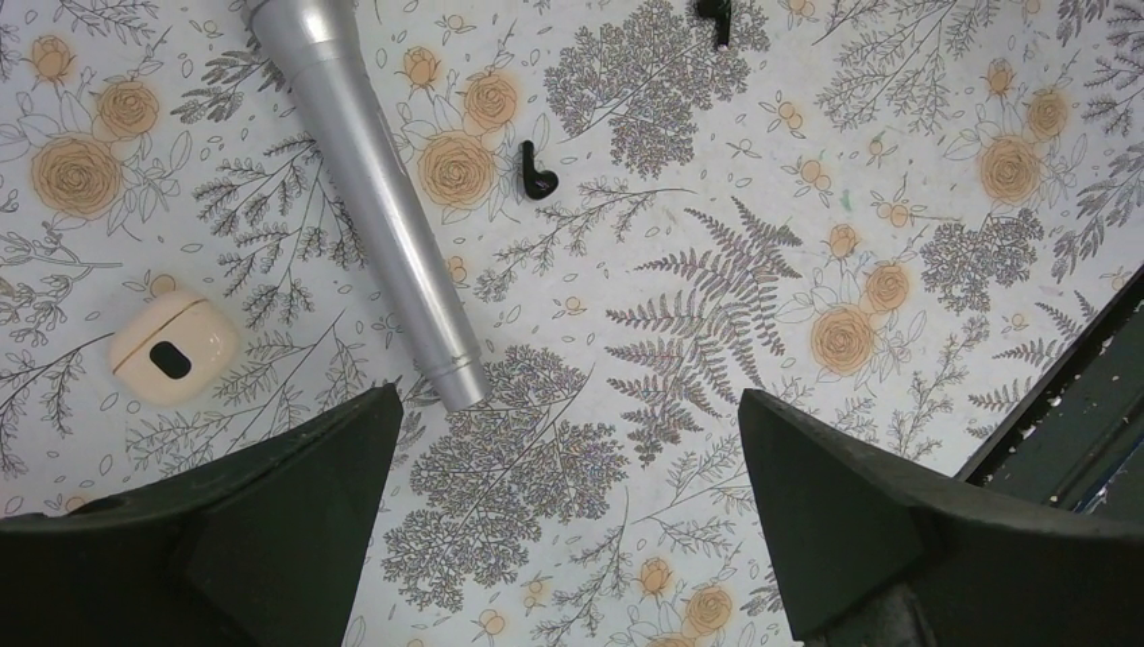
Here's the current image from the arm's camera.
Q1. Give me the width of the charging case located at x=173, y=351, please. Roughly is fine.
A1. The physical width of the charging case located at x=173, y=351 comes out to 5 cm.

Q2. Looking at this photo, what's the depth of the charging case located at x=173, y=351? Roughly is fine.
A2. From where the picture was taken, the charging case located at x=173, y=351 is about 27 cm away.

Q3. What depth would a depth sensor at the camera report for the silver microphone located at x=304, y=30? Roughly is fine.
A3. Relative to the camera, the silver microphone located at x=304, y=30 sits at a depth of 25 cm.

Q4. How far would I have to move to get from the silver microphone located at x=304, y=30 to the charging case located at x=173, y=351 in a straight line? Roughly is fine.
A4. The silver microphone located at x=304, y=30 and the charging case located at x=173, y=351 are 16 cm apart.

